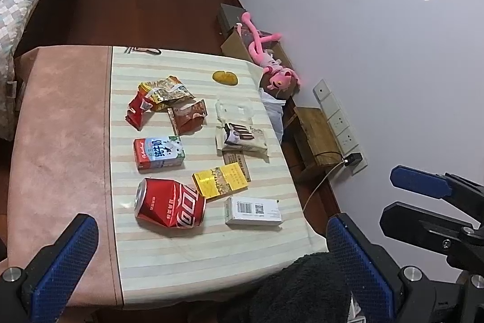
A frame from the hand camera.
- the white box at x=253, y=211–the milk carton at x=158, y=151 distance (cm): 21.0
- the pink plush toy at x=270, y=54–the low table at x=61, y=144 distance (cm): 111.5
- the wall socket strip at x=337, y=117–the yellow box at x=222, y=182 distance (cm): 77.7
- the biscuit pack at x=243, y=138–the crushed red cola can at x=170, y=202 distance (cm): 22.3
